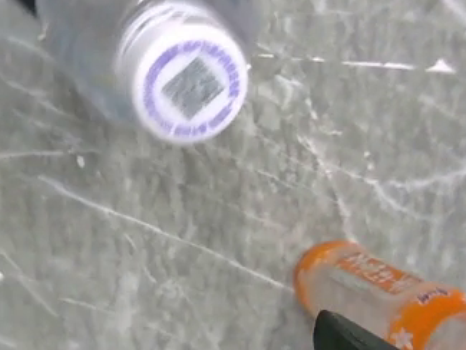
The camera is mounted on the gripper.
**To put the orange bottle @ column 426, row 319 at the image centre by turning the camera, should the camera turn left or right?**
right

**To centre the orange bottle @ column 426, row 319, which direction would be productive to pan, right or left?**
right

